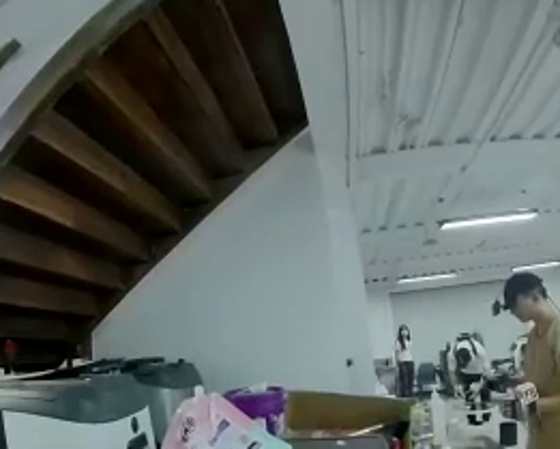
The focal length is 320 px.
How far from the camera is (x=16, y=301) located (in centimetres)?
132.5

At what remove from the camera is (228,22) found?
1.281 metres

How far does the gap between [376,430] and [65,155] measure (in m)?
1.637

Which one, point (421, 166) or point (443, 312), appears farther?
point (443, 312)

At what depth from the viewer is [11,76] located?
1.042 metres

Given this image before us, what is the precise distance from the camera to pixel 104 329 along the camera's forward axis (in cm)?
193.5

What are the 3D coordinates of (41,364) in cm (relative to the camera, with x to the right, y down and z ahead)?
(-157.5, 84.1, 165.0)

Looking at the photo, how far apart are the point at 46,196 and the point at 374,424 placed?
167.5 cm

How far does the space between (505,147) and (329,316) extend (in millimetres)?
2138

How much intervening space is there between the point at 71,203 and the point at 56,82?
0.622 m

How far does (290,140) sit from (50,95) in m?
1.438

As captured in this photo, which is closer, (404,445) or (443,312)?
(404,445)

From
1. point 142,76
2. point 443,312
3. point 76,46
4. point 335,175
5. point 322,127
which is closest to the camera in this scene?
point 76,46

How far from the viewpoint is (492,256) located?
13.519 ft

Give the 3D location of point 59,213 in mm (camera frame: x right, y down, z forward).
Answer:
(-973, -95, 1279)

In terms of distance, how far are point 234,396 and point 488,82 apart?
2337 millimetres

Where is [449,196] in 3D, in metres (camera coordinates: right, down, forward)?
(1.771, -0.351, 3.356)

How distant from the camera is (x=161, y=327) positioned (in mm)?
1888

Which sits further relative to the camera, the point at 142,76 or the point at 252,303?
the point at 252,303

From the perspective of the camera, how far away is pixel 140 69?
123.0 cm

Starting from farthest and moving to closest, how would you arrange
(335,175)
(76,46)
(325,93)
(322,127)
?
(335,175) > (322,127) > (325,93) > (76,46)

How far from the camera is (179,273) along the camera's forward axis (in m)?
1.980

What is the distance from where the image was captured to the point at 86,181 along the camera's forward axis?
1334 mm
